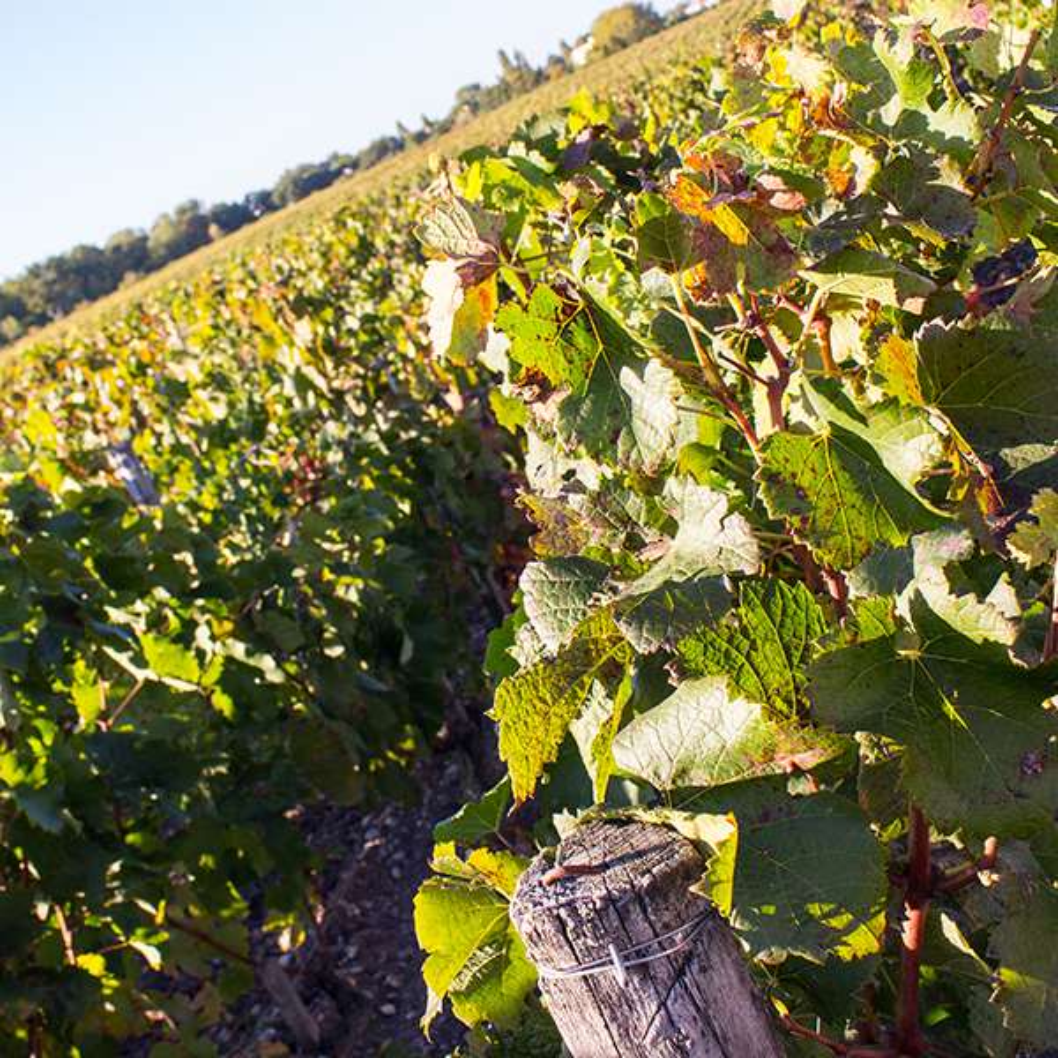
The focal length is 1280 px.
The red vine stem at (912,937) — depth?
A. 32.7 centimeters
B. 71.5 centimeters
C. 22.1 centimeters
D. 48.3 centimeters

B

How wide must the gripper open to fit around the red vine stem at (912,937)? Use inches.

0.5 inches.

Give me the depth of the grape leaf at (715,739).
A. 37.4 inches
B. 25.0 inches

B

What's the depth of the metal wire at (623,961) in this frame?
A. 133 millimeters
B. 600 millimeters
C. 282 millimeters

B

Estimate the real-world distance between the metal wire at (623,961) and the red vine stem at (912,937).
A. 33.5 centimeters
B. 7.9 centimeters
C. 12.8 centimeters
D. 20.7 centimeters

D

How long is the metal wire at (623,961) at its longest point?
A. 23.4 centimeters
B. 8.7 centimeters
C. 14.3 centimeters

B

